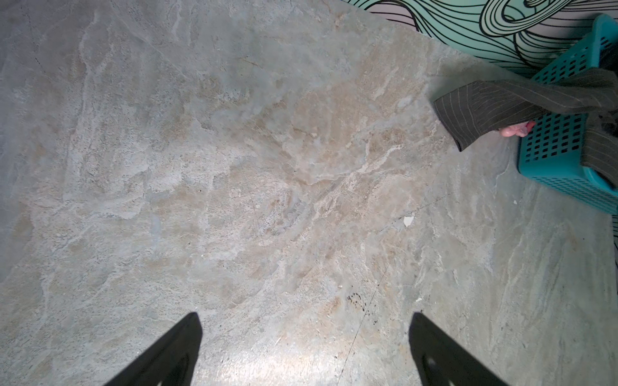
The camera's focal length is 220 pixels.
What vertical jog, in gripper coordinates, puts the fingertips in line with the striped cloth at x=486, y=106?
5.5 centimetres up
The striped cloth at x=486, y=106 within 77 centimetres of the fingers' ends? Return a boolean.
true
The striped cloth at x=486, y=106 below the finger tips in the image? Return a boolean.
false
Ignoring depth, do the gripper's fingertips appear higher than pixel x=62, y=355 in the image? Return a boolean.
true
